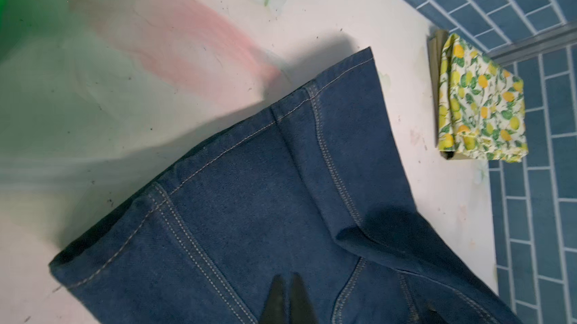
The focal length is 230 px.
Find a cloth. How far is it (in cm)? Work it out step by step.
Pixel: (481, 125)
Opposite edges: (482, 159), (484, 55)
Size in pixels = sqrt((484 - 482)**2 + (159 - 55)**2) = 104 px
True size ~ 18.0 cm
Depth = focal length * true size / size in pixels = 230 * 18.0 / 104 = 39.8 cm
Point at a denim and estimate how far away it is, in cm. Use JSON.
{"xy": [287, 195], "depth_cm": 21.5}
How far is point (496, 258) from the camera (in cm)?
54.5
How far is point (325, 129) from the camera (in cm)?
23.8
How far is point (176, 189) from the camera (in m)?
0.166
